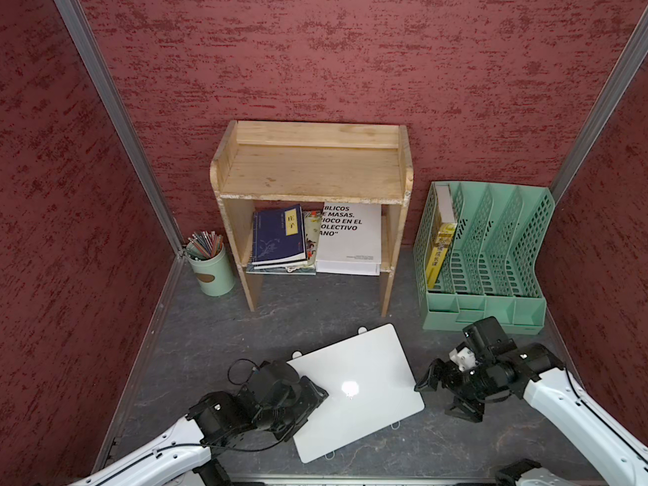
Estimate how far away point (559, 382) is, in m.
0.524
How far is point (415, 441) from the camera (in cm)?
84.0
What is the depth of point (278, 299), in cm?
109.8
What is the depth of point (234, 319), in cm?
104.6
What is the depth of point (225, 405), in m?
0.549
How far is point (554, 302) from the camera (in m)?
1.113
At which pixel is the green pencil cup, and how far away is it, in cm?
(219, 281), 106.3 cm
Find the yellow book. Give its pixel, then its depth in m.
(433, 274), 1.061 m
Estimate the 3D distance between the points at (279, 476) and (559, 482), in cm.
54.7
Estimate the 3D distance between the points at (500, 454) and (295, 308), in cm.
63.9
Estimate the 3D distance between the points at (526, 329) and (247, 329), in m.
0.784
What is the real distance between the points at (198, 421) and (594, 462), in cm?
54.2
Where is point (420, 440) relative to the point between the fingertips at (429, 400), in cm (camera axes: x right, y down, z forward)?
-0.3, 11.6, 6.8
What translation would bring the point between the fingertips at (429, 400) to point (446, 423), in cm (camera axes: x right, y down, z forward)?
6.3, 8.5, 9.2
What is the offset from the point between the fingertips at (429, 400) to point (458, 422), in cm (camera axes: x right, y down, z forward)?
9.5, 8.4, 9.7
